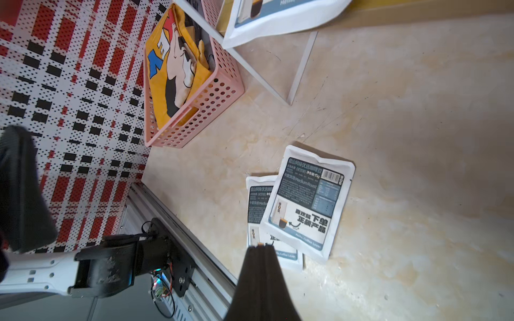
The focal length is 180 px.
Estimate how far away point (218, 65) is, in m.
0.305
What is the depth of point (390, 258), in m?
0.194
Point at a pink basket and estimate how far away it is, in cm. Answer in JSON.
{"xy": [222, 88], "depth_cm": 34.2}
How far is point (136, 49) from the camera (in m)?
0.544
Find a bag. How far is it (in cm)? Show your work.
Pixel: (309, 193)
Endpoints: (292, 246), (320, 157)
Size in the image = √((320 - 292)² + (246 - 157)²) = 93 px
Physical size ≈ 11.9 cm
Distance = focal length × physical size / size in the image = 180 × 11.9 / 93 = 23.0 cm
